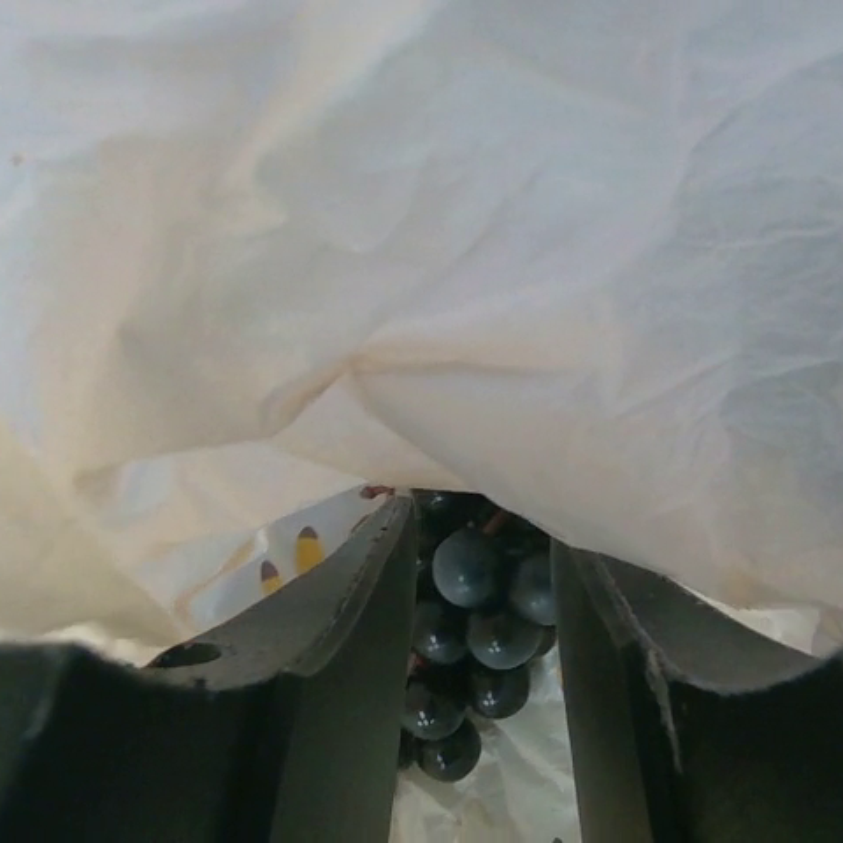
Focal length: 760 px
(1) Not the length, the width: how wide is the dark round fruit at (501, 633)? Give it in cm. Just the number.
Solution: 1.7
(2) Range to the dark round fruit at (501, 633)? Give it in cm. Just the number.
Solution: 17.2
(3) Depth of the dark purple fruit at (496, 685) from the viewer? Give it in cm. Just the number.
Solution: 18.1
